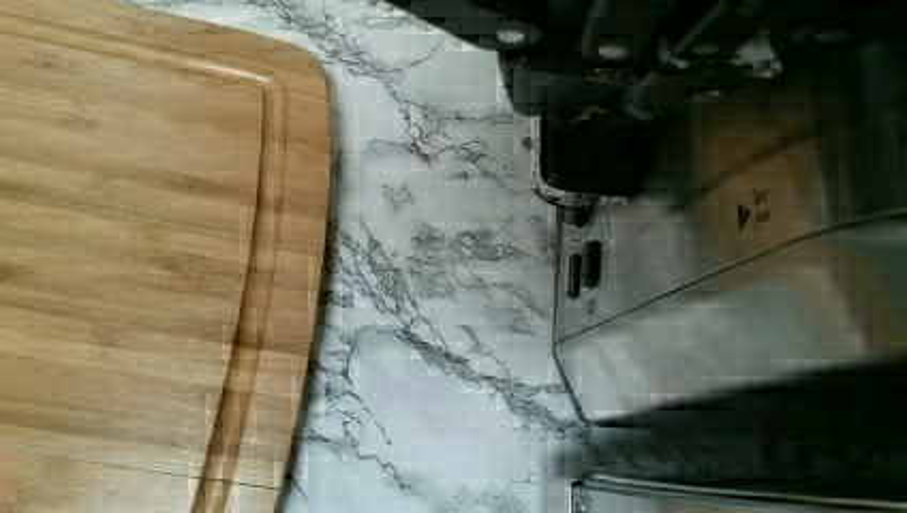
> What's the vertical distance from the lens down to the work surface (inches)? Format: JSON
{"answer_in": 10.2}
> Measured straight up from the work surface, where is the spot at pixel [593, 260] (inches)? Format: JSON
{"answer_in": 2.6}
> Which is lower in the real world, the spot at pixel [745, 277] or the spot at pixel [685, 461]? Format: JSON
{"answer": "spot at pixel [685, 461]"}
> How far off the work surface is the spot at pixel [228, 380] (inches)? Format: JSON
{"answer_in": 0.7}
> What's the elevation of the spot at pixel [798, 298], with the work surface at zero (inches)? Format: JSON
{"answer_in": 5.8}
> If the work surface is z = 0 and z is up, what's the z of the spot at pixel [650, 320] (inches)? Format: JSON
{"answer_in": 3.9}
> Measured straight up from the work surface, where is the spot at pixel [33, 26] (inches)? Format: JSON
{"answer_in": 0.7}
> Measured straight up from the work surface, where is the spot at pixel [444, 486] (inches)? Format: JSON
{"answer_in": 0.0}
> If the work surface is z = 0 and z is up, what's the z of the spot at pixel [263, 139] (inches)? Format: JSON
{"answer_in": 0.7}
